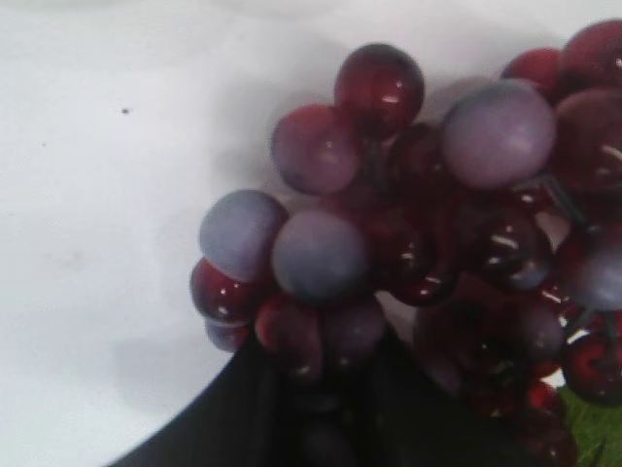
> What's the depth of the spot at pixel (x=371, y=212) in this frame?
1: 154 millimetres
2: 99 millimetres
2
> Please identify which of the spot at pixel (x=511, y=234) and the spot at pixel (x=267, y=49) is nearest the camera.
1: the spot at pixel (x=511, y=234)
2: the spot at pixel (x=267, y=49)
1
> Please tell me the depth of the spot at pixel (x=329, y=115) as seen from the camera.
1: 99 millimetres
2: 24 millimetres
3: 48 millimetres
4: 201 millimetres
1
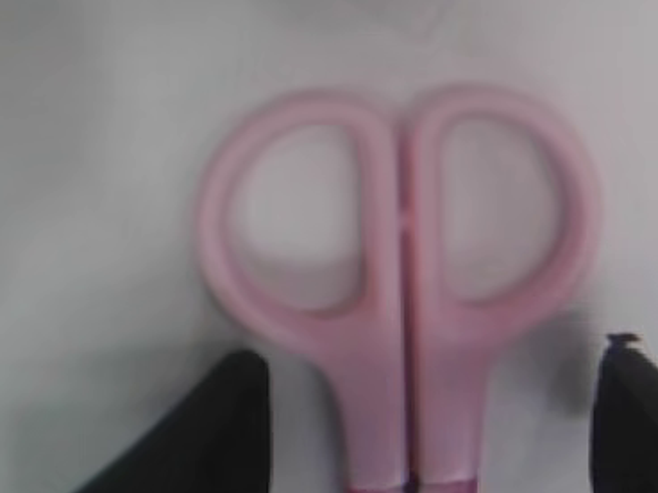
> What's the depth of the spot at pixel (x=99, y=38) in this frame?
1: 110 millimetres
2: 59 millimetres
3: 206 millimetres
4: 386 millimetres
1
> Please tell me the depth of the spot at pixel (x=188, y=161) as seen from the camera.
1: 220 millimetres
2: 114 millimetres
3: 424 millimetres
2
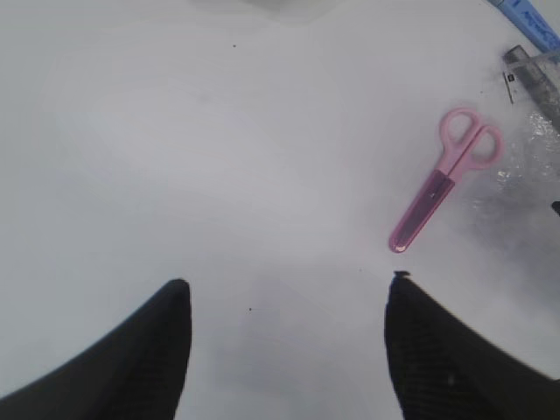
> What's the depth of the spot at pixel (x=280, y=210) in this frame?
1: 87 millimetres
2: 204 millimetres
3: 311 millimetres
4: 134 millimetres
3
> Please tell me the depth of the spot at pixel (x=45, y=288) as seen from the camera.
1: 290 millimetres
2: 84 millimetres
3: 156 millimetres
4: 539 millimetres
1
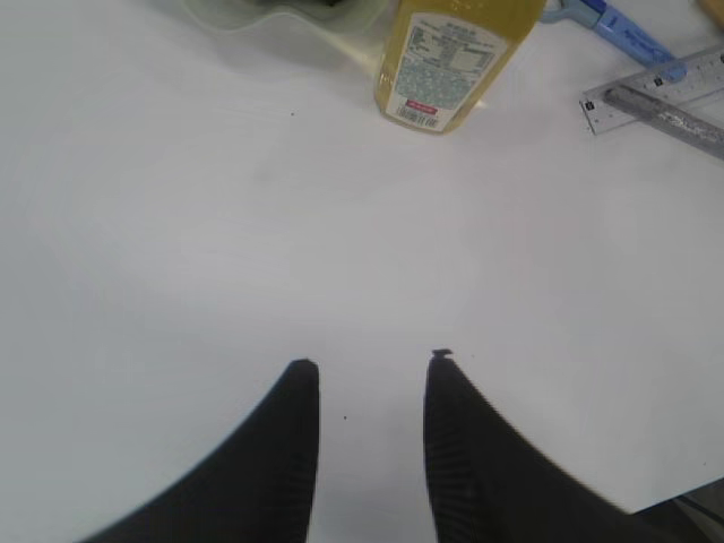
> What's the depth of the spot at pixel (x=367, y=183) in this frame?
1: 200 millimetres
2: 343 millimetres
2
> Please tell me the depth of the spot at pixel (x=468, y=358) as seen from the camera.
1: 338 millimetres
2: 72 millimetres
3: 156 millimetres
1
